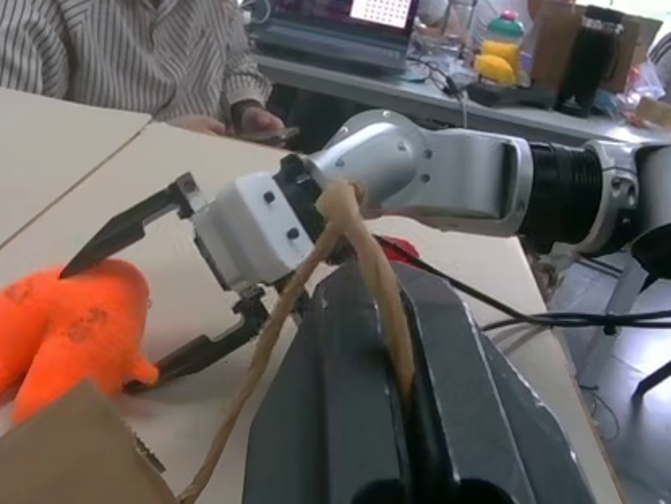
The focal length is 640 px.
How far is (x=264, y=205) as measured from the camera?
0.321m

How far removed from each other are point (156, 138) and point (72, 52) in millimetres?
216

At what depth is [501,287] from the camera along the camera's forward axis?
56.5 centimetres

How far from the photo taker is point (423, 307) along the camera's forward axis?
2.98 inches

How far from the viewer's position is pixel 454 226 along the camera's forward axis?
39.8cm

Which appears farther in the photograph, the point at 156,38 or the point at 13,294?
the point at 156,38

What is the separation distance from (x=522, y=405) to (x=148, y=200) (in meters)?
0.319

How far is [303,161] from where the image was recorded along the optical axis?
346mm

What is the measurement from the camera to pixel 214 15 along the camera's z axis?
98.4 cm

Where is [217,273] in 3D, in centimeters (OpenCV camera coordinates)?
(-6.2, 1.1, 33.3)

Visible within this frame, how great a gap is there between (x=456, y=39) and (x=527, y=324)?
1152 millimetres

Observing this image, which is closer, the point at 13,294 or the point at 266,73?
the point at 13,294

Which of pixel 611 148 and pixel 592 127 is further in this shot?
pixel 592 127

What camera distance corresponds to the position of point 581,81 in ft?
4.120

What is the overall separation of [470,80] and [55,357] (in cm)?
107.3

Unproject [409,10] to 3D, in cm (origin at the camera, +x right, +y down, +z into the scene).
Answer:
(14.3, -47.6, 125.4)

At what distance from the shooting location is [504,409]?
6.5 centimetres
